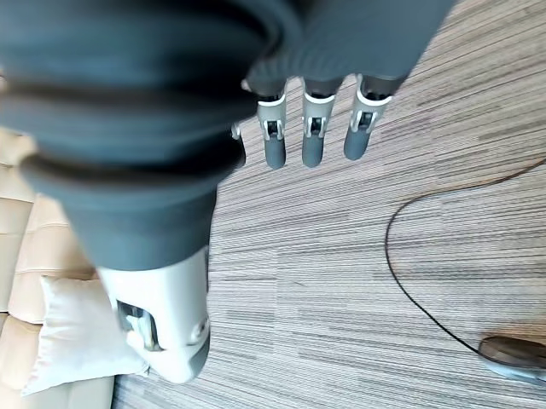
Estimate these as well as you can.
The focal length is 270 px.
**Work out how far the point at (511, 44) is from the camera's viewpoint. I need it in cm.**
approx. 60.7 centimetres

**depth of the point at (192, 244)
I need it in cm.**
approx. 7.7 centimetres

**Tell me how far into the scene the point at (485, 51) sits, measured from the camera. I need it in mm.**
approx. 641 millimetres

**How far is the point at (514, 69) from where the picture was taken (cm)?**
approx. 59.0 centimetres

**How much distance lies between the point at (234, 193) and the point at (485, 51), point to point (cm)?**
approx. 83.8 centimetres

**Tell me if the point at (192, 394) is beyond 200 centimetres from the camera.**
no

